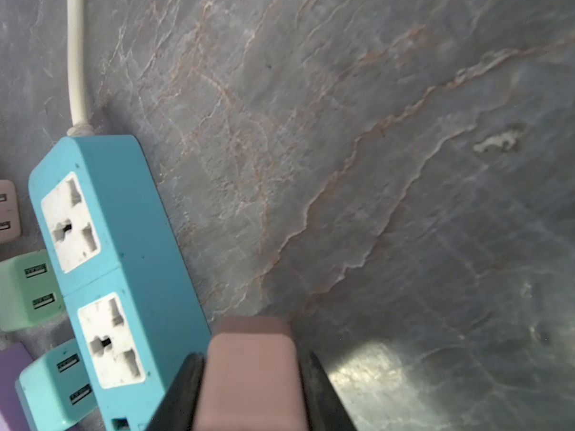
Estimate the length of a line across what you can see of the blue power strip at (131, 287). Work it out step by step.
Real span ≈ 5.8 cm
Opposite edges: (66, 309), (186, 270)
Apparent span = √((186 - 66)² + (309 - 270)²) = 126 px
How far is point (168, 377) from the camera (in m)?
0.122
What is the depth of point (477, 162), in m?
0.086
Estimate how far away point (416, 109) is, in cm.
9.2
